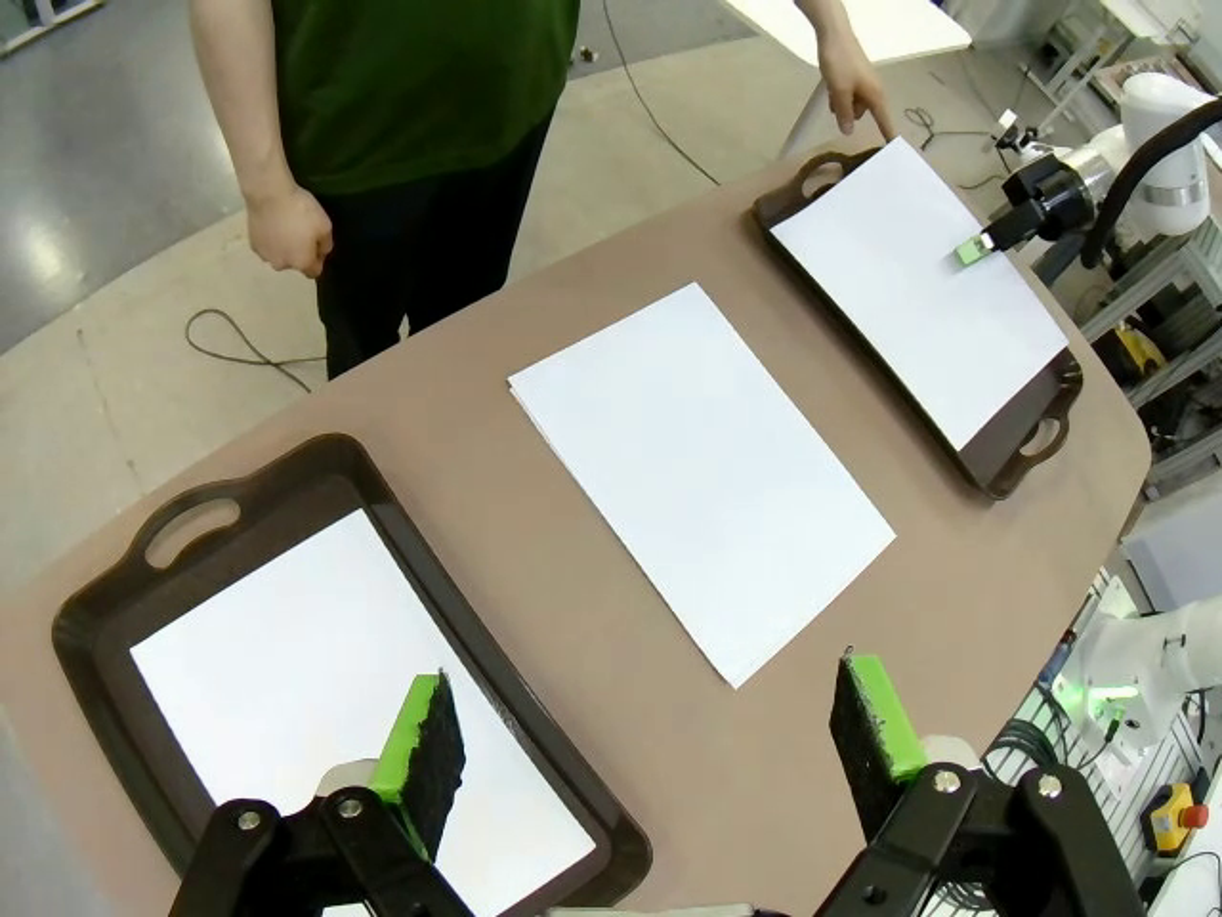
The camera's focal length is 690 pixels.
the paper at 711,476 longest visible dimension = 30.0 cm
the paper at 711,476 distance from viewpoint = 56.4 cm
